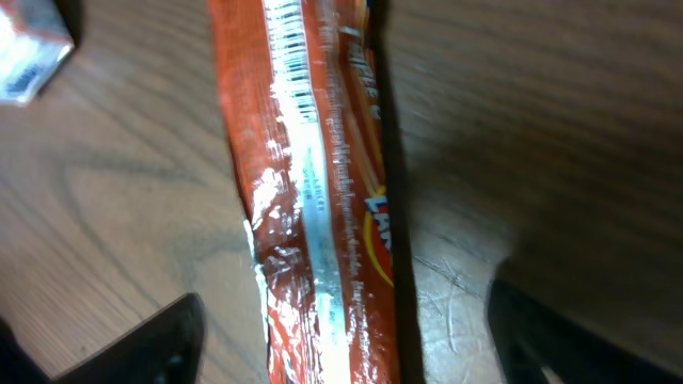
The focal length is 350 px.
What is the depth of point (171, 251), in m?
0.15
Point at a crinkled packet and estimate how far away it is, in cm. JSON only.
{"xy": [295, 59], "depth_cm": 8.5}
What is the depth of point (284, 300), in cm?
9.7
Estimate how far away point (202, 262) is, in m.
0.14
